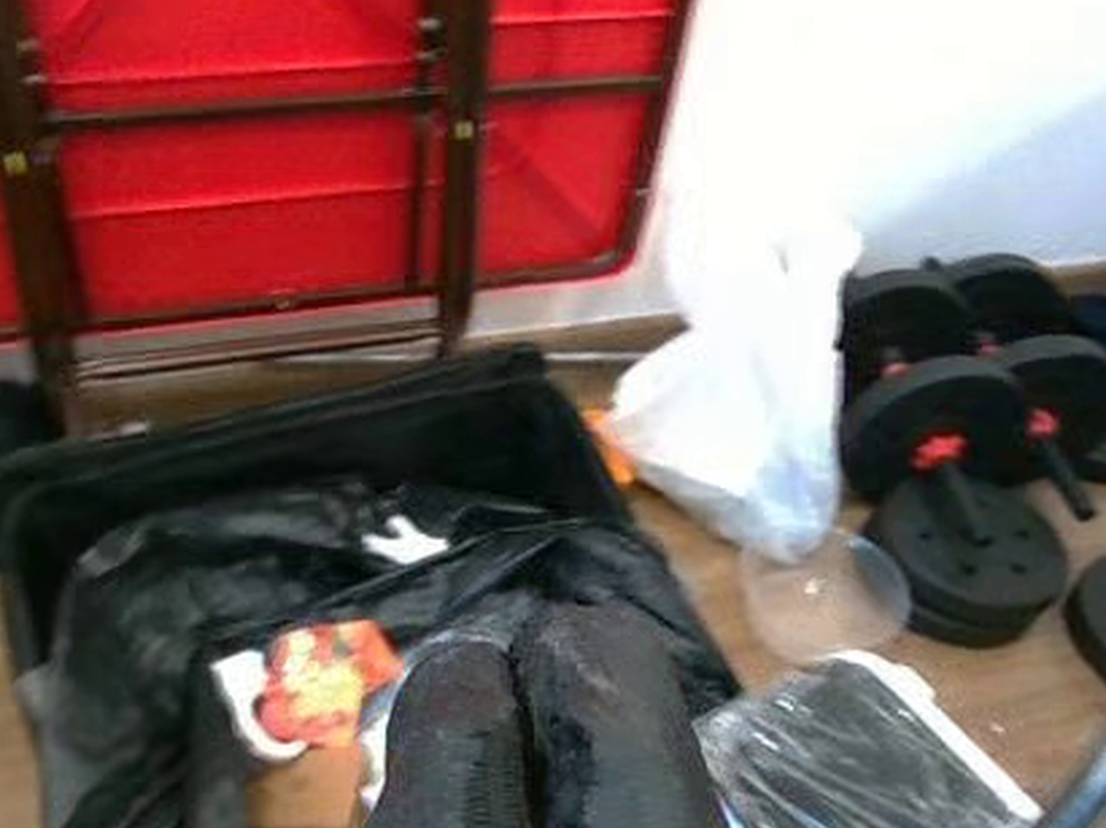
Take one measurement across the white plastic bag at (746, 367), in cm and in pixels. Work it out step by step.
True span: about 33.4 cm
Opposite edges: (707, 524), (783, 224)
Span in the image = sqrt((783 - 707)^2 + (524 - 224)^2) = 309 px
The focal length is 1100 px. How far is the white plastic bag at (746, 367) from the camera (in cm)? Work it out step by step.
Distance = focal length * true span / span in the image = 1100 * 33.4 / 309 = 118.9 cm
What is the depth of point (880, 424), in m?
1.158
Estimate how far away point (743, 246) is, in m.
1.155
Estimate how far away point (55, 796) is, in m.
0.678
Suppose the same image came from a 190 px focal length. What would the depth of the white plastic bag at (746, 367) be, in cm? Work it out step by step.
Distance = focal length * true span / span in the image = 190 * 33.4 / 309 = 20.5 cm
